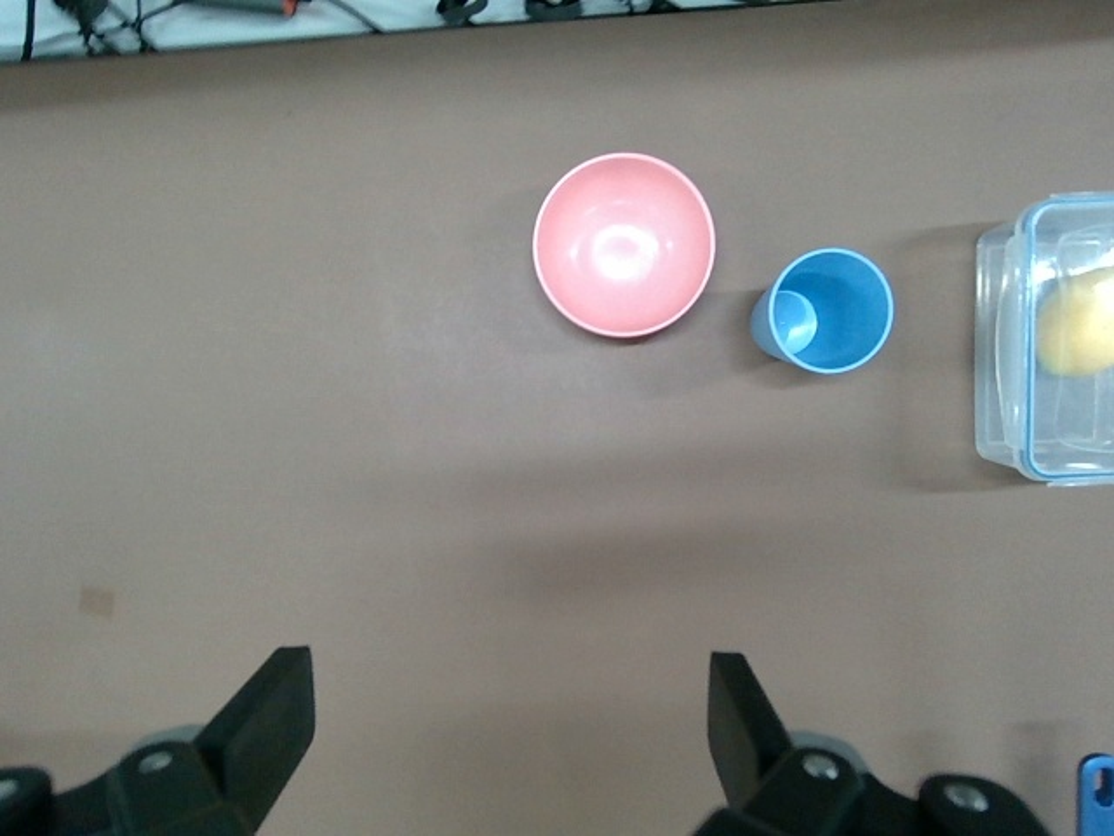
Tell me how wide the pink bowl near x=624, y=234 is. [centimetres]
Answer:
About 13.6 cm
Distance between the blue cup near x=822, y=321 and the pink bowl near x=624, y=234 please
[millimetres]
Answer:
About 174 mm
